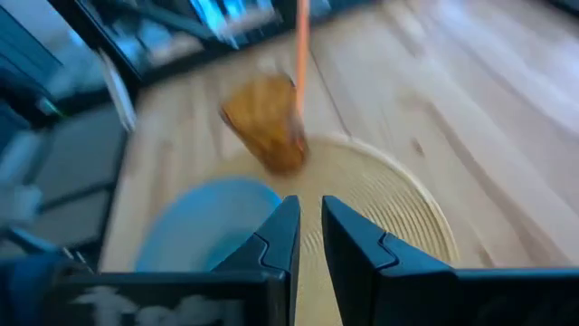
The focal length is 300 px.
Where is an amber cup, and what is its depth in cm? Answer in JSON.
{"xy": [272, 129], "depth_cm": 30.9}
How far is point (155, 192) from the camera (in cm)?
44.9
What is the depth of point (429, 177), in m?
0.33
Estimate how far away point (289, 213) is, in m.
0.09
